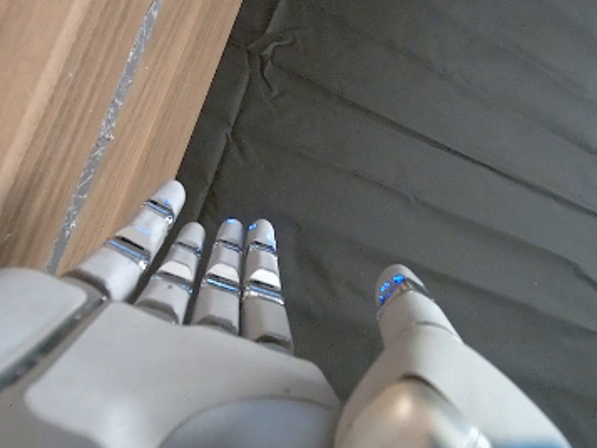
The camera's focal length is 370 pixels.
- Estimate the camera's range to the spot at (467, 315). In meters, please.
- 0.572 m
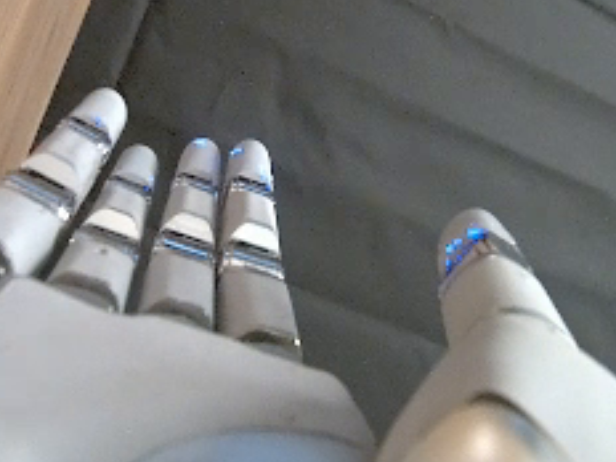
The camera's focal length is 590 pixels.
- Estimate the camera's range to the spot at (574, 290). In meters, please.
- 0.681 m
